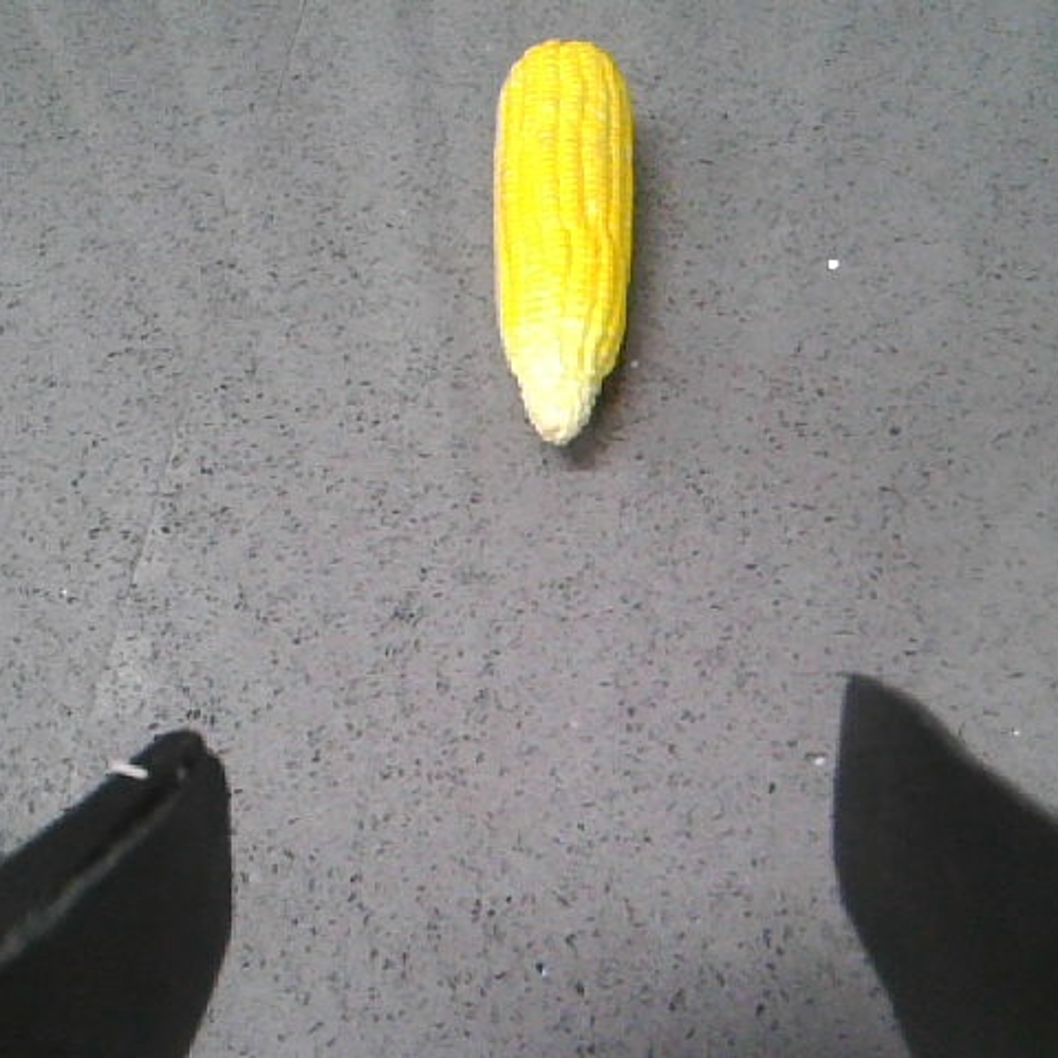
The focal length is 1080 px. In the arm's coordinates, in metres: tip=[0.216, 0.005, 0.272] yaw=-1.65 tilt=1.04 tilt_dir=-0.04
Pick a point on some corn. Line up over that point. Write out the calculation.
Corn: pixel (565, 115)
Where the gripper would land: below the picture
Offset right in the picture: about 0.006 m
Offset up in the picture: about 0.299 m
Picture right, in the arm's axes = (cos(yaw), sin(yaw)) = (cos(-1.65), sin(-1.65)) = (-0.079, -0.997)
Picture up, in the arm's axes = (-sin(yaw), cos(yaw)) = (0.997, -0.079)
Move = offset right * picture right + offset up * picture up = 0.006 * (-0.079, -0.997) + 0.299 * (0.997, -0.079) = (0.298, -0.030) m
Goal = tip + move = (0.216, 0.005) + (0.298, -0.030) = (0.514, -0.025) m
Length of the move = sqrt(0.298^2 + (-0.030)^2) = 0.300 m
Lined up before moving (within 0.02 m)? 0.300 >= 0.02, so no
